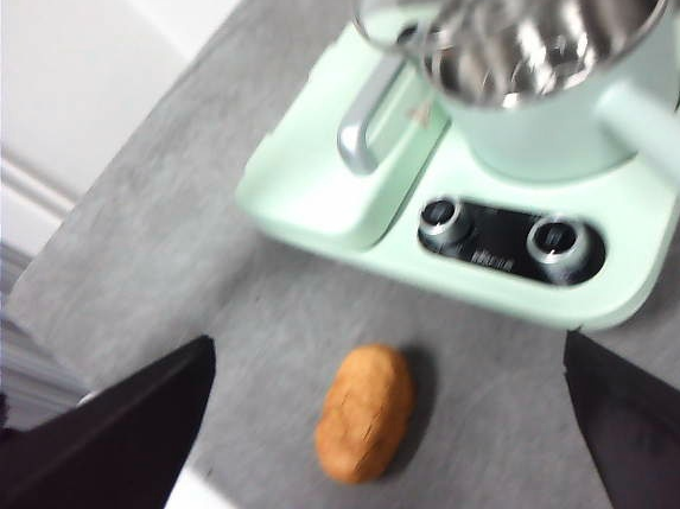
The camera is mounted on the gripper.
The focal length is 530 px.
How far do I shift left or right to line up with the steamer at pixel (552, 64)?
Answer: 10.6 centimetres right
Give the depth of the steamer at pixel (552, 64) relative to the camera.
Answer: ~35.0 centimetres
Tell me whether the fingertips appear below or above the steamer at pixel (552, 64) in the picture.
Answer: below
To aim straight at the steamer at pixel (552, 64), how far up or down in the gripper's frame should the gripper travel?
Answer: 4.1 centimetres up
